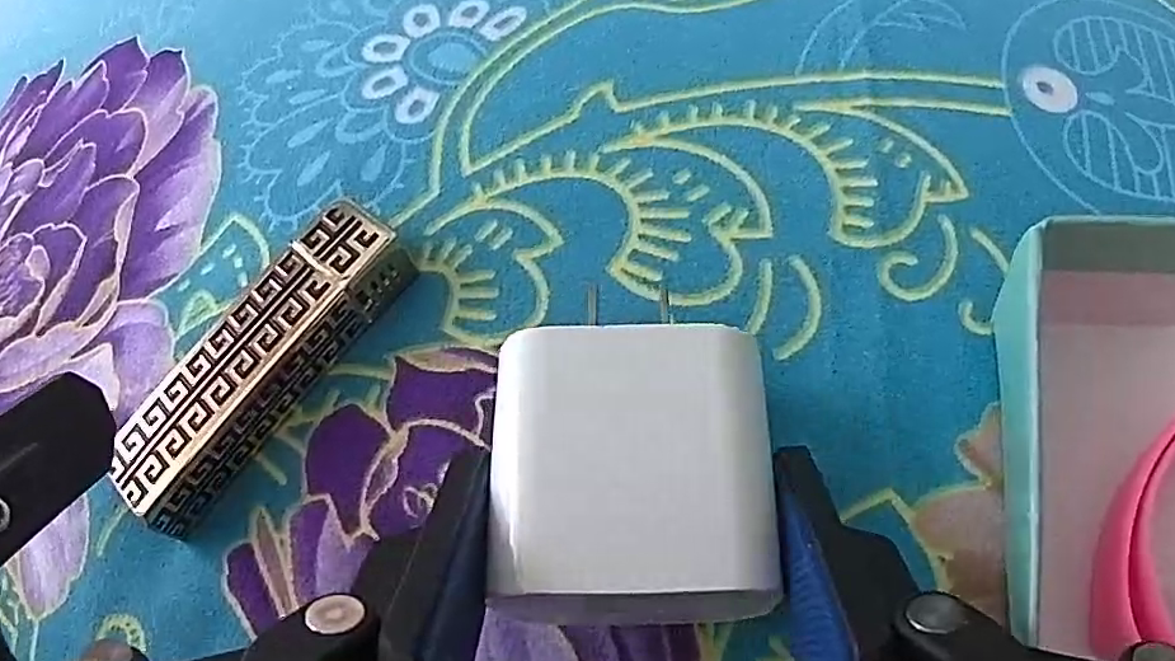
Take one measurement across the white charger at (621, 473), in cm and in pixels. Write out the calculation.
Actual size ≈ 4.0 cm
Opposite edges: (490, 473), (771, 473)
Size in pixels = 771 - 490 = 281 px
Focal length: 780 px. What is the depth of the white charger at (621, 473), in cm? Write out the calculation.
Depth = focal length · actual size / size in pixels = 780 · 4.0 / 281 = 11.1 cm
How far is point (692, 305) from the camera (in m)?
0.151
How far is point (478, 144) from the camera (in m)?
0.178
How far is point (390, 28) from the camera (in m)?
0.204
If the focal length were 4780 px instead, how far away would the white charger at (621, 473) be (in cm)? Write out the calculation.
Depth = focal length · actual size / size in pixels = 4780 · 4.0 / 281 = 68.0 cm
